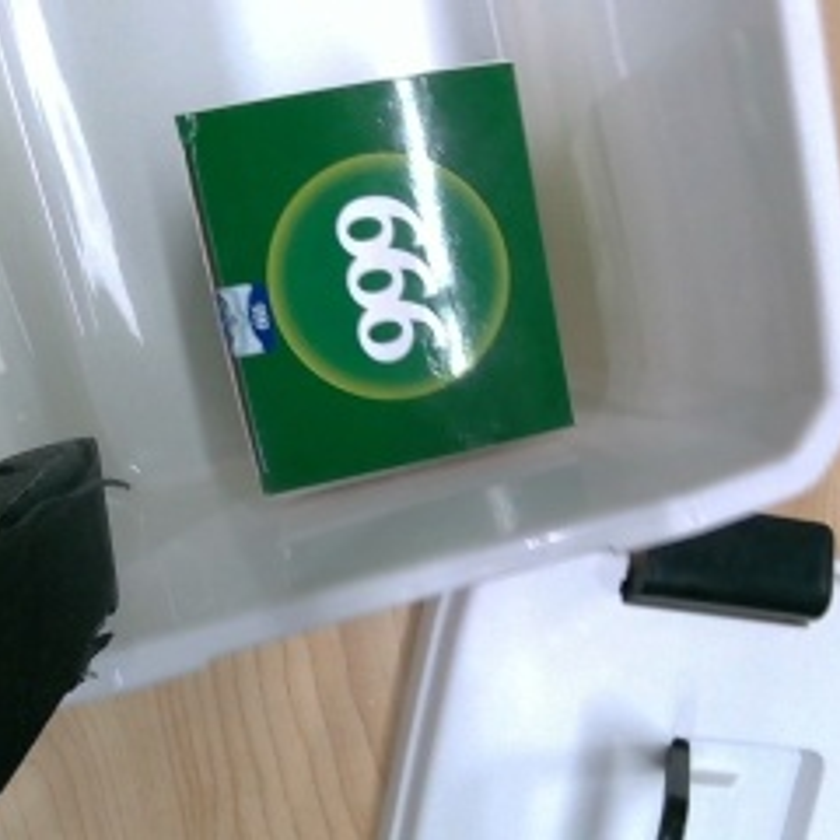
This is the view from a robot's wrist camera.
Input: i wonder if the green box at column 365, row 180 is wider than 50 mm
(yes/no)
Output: Yes
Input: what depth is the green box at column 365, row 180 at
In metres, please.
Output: The green box at column 365, row 180 sits about 0.164 m away.
